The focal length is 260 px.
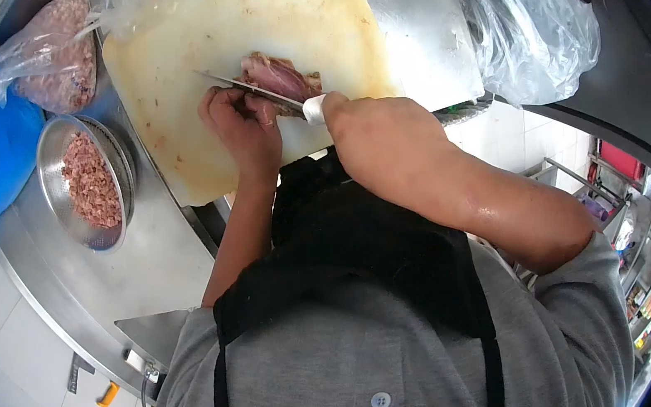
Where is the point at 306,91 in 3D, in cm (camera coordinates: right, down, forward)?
(-2.3, -14.4, 30.5)

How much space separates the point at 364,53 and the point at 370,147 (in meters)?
0.204

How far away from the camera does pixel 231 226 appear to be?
32.5 centimetres

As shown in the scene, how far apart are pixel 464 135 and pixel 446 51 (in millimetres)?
1126

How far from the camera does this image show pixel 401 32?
1.019 ft

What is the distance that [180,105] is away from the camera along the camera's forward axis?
29.8 centimetres

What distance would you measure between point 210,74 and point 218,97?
0.078m

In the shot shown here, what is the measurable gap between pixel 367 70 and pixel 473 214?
0.811 feet

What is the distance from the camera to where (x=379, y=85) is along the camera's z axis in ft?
1.073

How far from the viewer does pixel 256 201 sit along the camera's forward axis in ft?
1.035

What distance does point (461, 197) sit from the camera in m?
0.164

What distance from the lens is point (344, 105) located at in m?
0.193

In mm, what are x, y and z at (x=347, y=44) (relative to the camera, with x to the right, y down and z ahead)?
(34, -212, 294)

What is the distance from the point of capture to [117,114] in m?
0.311

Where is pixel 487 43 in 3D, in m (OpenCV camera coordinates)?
(0.278, -0.263, 0.298)

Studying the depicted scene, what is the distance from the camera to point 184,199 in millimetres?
379

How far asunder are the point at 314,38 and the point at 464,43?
0.263 meters
